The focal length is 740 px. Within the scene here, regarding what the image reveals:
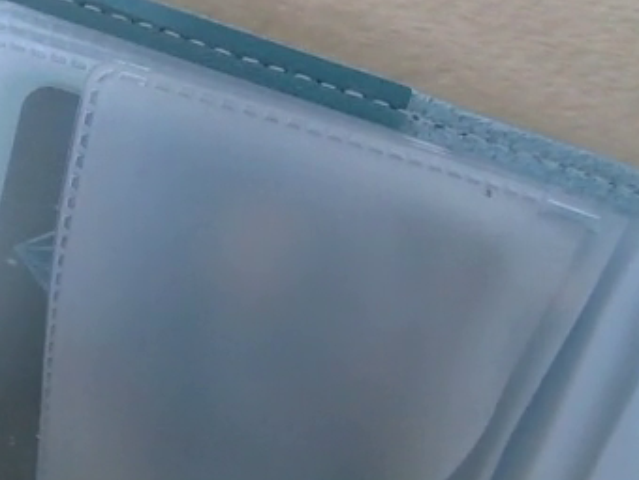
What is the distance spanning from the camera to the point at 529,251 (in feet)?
0.30

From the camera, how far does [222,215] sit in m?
0.08

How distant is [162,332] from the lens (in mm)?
84

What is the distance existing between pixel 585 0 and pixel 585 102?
0.036ft

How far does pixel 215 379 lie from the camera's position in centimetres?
8.6

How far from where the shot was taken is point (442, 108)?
0.09 metres

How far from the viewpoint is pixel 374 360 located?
3.49 inches

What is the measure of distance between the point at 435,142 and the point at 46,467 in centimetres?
6.1

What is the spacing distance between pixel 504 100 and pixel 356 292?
0.03 meters

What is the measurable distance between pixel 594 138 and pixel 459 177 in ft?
0.06

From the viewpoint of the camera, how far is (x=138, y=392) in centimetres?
8.5

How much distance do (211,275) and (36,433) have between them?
33 millimetres

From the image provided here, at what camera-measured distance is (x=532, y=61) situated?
0.296 ft

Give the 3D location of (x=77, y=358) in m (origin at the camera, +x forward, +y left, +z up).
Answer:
(0.085, 0.029, -0.014)

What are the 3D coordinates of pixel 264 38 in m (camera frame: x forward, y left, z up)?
(0.086, 0.007, 0.023)

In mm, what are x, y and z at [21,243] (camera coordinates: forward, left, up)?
(87, 36, 0)

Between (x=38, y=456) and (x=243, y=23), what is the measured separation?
2.29 inches

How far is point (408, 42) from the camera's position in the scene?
8.9 centimetres
